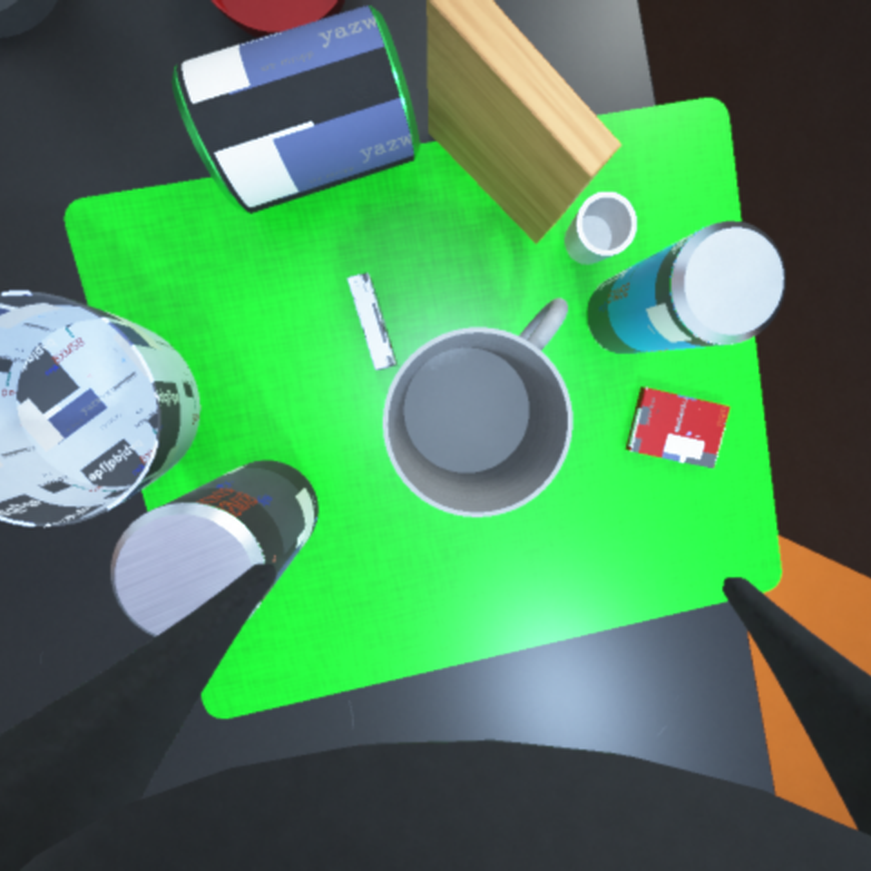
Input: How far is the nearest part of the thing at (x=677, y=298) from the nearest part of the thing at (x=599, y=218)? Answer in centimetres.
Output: 1.1 centimeters
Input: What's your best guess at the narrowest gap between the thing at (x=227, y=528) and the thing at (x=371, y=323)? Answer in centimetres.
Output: 8.5 centimeters
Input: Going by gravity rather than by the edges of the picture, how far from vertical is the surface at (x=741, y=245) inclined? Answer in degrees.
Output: 90°
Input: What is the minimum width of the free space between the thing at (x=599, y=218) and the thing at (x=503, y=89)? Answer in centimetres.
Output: 0.6 centimeters
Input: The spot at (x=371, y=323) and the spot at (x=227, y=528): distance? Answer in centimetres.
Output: 14.5 centimeters
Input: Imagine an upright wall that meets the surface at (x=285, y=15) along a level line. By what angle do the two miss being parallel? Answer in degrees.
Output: 90°
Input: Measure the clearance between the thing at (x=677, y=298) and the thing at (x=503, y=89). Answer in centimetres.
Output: 4.9 centimeters
